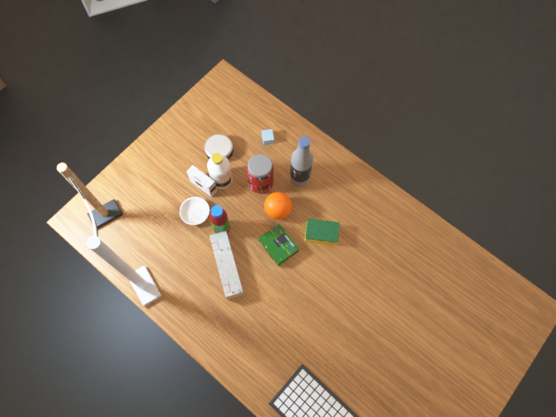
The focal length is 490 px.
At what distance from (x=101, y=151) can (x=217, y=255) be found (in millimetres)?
1139

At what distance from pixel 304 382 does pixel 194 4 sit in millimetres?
2024

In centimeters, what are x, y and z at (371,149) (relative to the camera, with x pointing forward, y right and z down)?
(221.6, 42.7, -26.8)

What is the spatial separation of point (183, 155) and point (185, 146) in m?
0.031

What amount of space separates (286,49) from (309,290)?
1.477 meters

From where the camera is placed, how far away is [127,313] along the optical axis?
6.364ft

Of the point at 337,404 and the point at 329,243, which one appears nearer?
the point at 337,404

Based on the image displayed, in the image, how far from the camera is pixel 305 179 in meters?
1.398

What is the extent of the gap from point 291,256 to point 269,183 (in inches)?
8.48

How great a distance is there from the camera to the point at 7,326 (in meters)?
1.915

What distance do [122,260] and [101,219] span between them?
0.346 meters

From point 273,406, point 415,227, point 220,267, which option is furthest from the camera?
point 415,227

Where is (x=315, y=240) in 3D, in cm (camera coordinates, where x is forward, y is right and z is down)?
(136.2, 10.4, 8.9)

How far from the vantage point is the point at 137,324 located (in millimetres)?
1924

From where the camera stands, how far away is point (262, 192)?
1425 mm

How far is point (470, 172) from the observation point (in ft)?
7.159

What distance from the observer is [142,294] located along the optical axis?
4.302ft

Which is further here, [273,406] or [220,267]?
[220,267]

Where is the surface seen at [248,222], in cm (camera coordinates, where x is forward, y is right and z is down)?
(140.4, -8.5, 4.1)

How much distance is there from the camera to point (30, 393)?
5.999 feet

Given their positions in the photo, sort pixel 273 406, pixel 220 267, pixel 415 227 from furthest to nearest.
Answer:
1. pixel 415 227
2. pixel 220 267
3. pixel 273 406

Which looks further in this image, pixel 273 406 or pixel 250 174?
pixel 250 174

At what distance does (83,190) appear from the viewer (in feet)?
3.993
